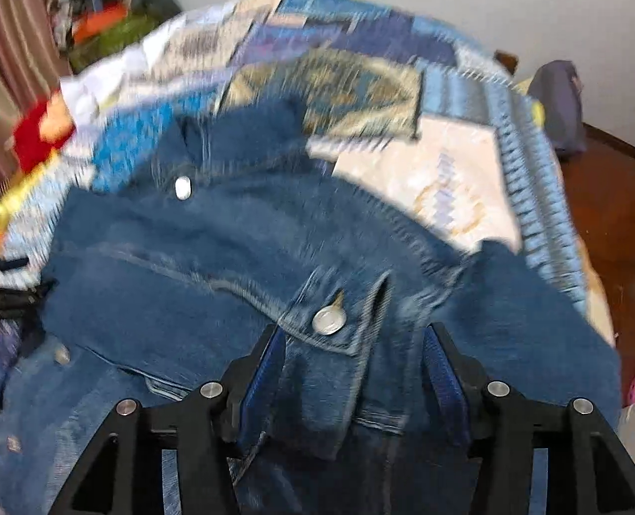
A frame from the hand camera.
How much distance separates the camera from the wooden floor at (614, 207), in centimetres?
Around 90.0 centimetres.
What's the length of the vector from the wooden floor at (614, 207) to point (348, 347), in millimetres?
approx 1565 millimetres
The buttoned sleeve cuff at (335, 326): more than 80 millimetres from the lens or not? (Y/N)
Y
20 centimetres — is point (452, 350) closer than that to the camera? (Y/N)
Y
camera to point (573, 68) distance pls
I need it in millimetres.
It's roughly 822 millimetres from the lens.
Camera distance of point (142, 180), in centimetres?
Estimated at 32.5 centimetres.
